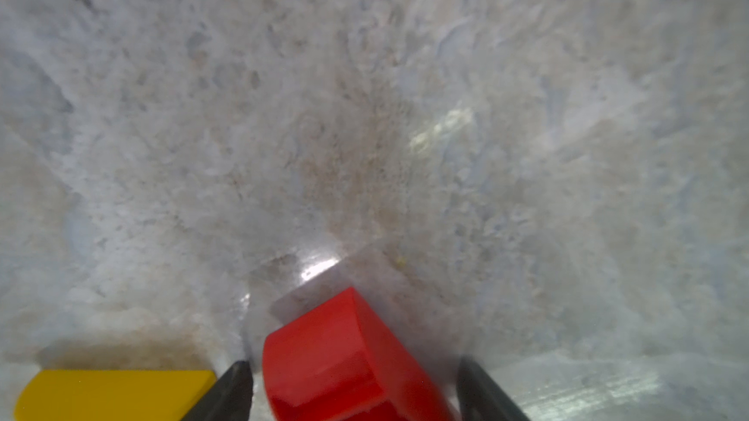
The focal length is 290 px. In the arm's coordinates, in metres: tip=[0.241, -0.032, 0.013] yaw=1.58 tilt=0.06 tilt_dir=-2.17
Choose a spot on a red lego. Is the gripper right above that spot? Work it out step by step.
Red lego: pixel (355, 379)
Where the gripper would land: (352, 378)
Error right in the picture ~ 0.002 m
Error up in the picture ~ 0.023 m
Picture right, in the arm's axes = (cos(yaw), sin(yaw)) = (cos(1.58), sin(1.58)) = (-0.009, 1.000)
Picture up, in the arm's axes = (-sin(yaw), cos(yaw)) = (-1.000, -0.009)
Move = error right * picture right + error up * picture up = 0.002 * (-0.009, 1.000) + 0.023 * (-1.000, -0.009) = (-0.023, 0.002) m
Goal = tip + move = (0.241, -0.032) + (-0.023, 0.002) = (0.218, -0.030) m
Distance to move = sqrt((-0.023)**2 + 0.002**2) = 0.023 m
Lined up (within 0.02 m)? 0.023 >= 0.02, so no
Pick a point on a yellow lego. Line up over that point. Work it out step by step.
Yellow lego: pixel (108, 402)
Where the gripper would land: (352, 378)
Error right in the picture ~ -0.077 m
Error up in the picture ~ -0.005 m
Picture right, in the arm's axes = (cos(yaw), sin(yaw)) = (cos(1.58), sin(1.58)) = (-0.009, 1.000)
Picture up, in the arm's axes = (-sin(yaw), cos(yaw)) = (-1.000, -0.009)
Move = error right * picture right + error up * picture up = -0.077 * (-0.009, 1.000) + (-0.005) * (-1.000, -0.009) = (0.006, -0.077) m
Goal = tip + move = (0.241, -0.032) + (0.006, -0.077) = (0.247, -0.109) m
Distance to move = sqrt(0.006**2 + (-0.077)**2) = 0.077 m
Lined up before the move (within 0.02 m)? 0.077 >= 0.02, so no
